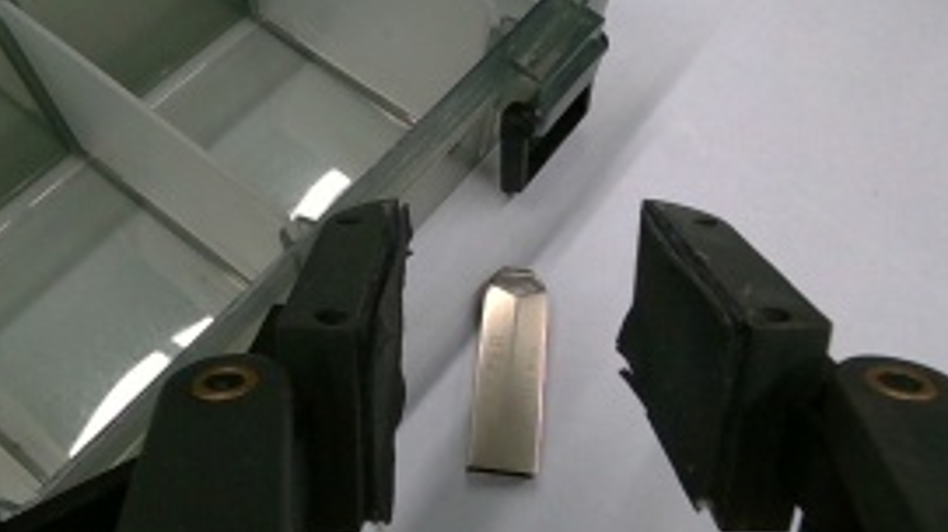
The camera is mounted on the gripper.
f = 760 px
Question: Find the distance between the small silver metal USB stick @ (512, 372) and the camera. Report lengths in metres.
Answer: 0.139 metres

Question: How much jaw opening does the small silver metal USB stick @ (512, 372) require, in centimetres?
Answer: 1.3 centimetres

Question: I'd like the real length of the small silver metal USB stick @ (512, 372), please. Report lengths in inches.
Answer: 1.5 inches

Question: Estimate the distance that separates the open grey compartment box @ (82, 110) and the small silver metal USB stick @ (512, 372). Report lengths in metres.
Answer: 0.087 metres

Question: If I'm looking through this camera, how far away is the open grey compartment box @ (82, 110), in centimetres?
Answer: 12.7 centimetres

